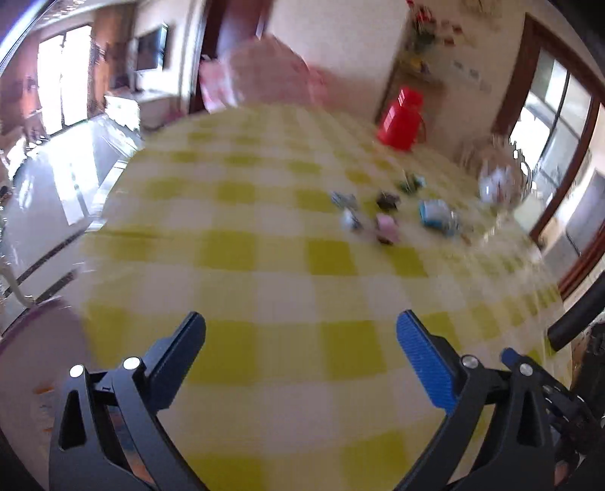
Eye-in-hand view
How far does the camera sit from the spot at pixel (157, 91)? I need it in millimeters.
I'd estimate 2232mm.
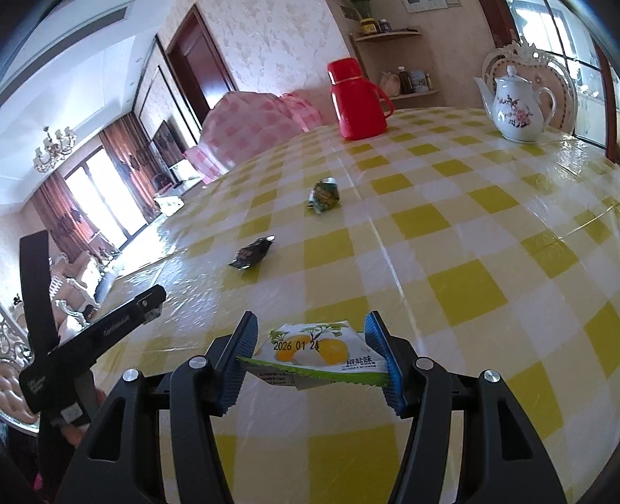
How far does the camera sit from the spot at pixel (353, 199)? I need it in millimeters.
I'd estimate 337mm.
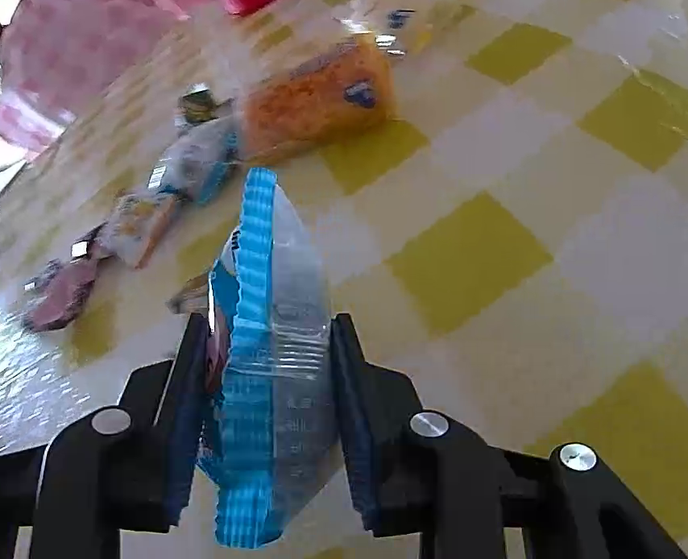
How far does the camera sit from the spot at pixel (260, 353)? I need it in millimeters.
I'd estimate 101mm.
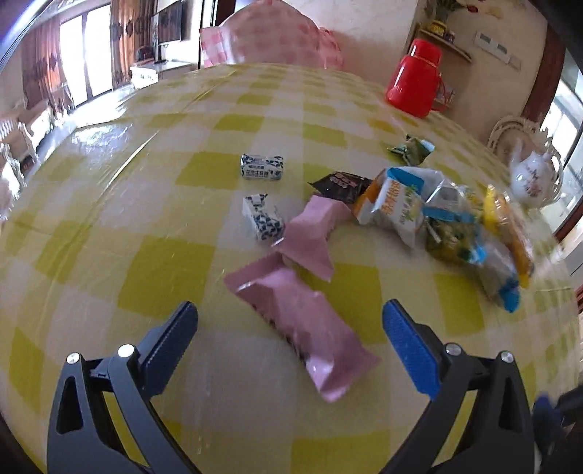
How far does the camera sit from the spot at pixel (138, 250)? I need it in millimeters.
I'd estimate 129mm.
